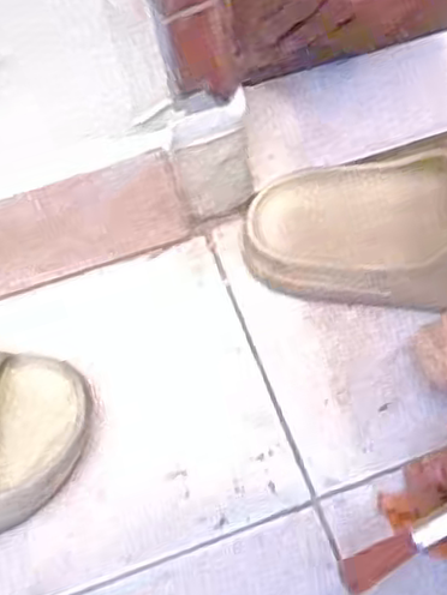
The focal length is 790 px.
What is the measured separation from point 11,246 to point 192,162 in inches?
5.10

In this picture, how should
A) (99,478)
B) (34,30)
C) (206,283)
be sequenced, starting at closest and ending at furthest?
(34,30)
(99,478)
(206,283)

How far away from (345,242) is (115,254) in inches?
6.50

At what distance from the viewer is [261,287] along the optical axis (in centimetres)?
56.4

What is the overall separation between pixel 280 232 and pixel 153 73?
0.141 m

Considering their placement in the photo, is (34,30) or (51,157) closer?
(34,30)

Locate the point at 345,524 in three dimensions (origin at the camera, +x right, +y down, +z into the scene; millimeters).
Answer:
(73, 137, 469)

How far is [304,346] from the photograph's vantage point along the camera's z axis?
53.9 cm

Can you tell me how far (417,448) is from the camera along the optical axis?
491 mm

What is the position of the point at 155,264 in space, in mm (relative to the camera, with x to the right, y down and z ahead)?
(-49, -24, 582)

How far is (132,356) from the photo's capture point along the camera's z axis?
558 mm

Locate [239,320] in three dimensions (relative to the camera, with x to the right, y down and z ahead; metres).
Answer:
(0.012, 0.016, 0.547)

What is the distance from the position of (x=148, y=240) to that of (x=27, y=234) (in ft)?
0.292

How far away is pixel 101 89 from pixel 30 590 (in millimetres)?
294

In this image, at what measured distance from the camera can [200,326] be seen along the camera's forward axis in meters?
0.551

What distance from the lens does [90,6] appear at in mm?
406

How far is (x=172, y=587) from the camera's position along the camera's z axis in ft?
1.528

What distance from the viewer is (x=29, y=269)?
54.9 cm

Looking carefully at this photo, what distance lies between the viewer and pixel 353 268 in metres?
0.515

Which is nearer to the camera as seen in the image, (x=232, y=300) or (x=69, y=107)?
(x=69, y=107)

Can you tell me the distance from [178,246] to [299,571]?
0.244m

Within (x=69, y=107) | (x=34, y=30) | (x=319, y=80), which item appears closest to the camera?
(x=34, y=30)

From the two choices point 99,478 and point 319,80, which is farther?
point 319,80
